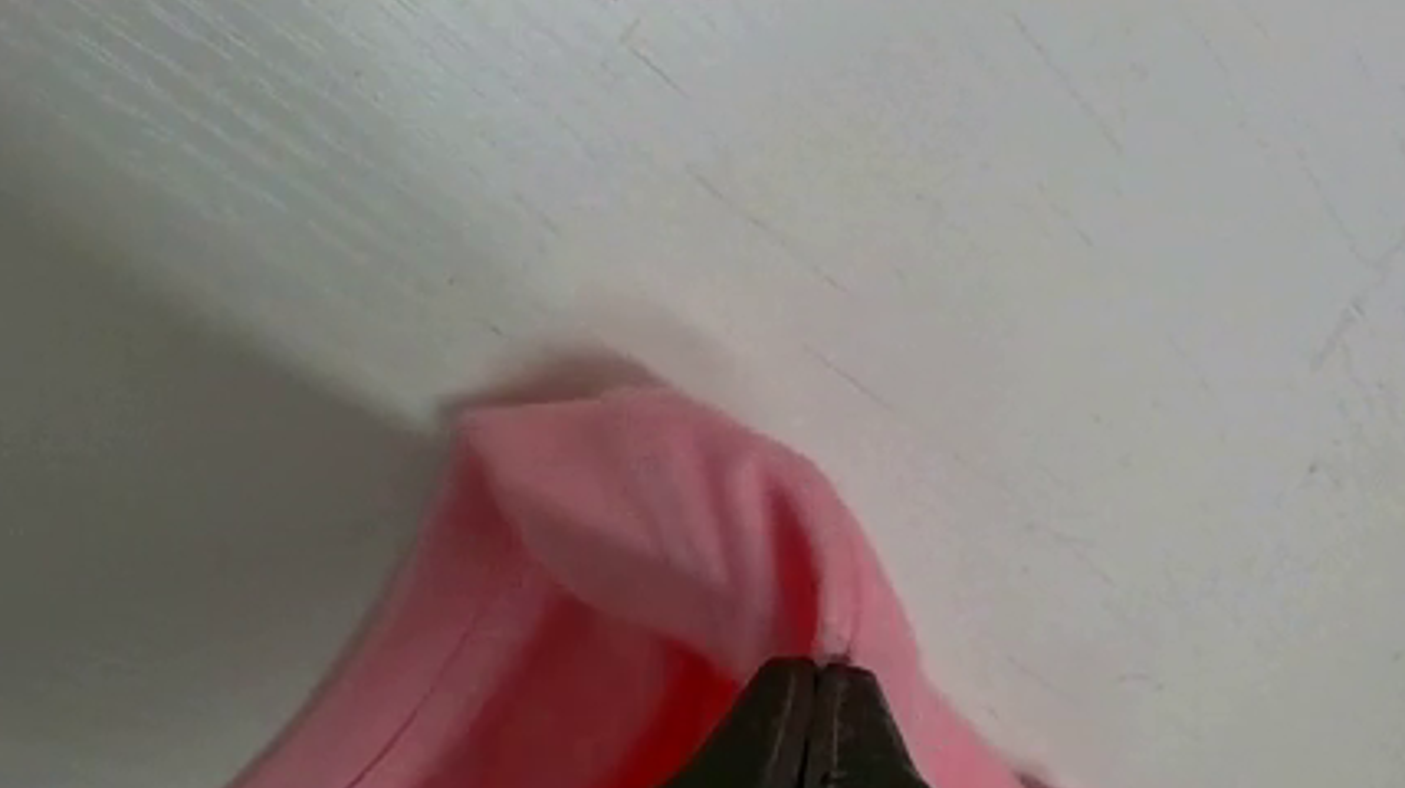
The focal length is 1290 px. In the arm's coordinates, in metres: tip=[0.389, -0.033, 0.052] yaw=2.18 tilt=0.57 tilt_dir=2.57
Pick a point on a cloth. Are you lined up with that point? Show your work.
Cloth: at (622, 549)
Where the gripper would land: (732, 581)
Gap right in the picture: about -0.012 m
Gap up in the picture: about 0.007 m
Picture right, in the arm's axes = (cos(yaw), sin(yaw)) = (cos(2.18), sin(2.18)) = (-0.572, 0.820)
Picture up, in the arm's axes = (-sin(yaw), cos(yaw)) = (-0.820, -0.572)
Move = gap right * picture right + gap up * picture up = -0.012 * (-0.572, 0.820) + 0.007 * (-0.820, -0.572) = (0.001, -0.014) m
Goal = tip + move = (0.389, -0.033) + (0.001, -0.014) = (0.390, -0.047) m
Distance to move = sqrt(0.001^2 + (-0.014)^2) = 0.014 m
Lined up (within 0.02 m)? 0.014 < 0.02, so yes
